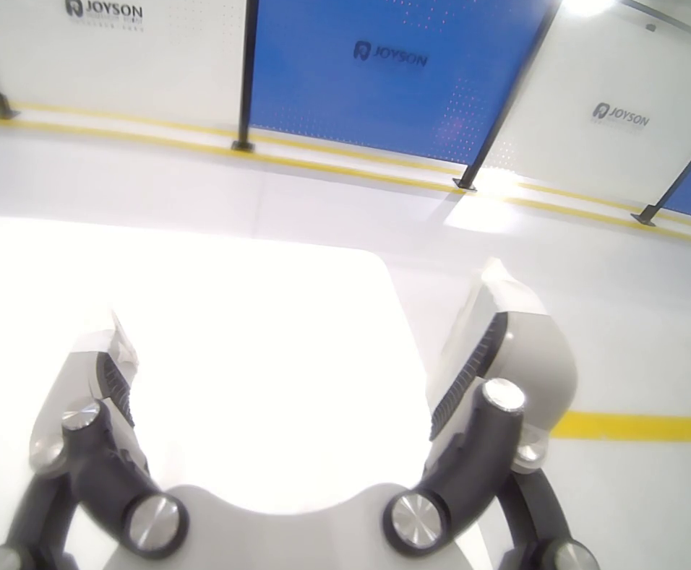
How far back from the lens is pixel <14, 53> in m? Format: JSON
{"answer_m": 1.57}
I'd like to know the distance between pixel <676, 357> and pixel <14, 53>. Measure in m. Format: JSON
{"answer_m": 3.46}
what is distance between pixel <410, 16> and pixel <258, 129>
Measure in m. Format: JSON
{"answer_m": 0.99}
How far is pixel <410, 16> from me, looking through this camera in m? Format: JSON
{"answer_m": 1.75}
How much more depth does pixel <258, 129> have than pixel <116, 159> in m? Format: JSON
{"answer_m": 0.45}
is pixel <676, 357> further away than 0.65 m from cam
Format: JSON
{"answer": true}
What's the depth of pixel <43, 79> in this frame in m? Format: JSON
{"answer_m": 1.69}
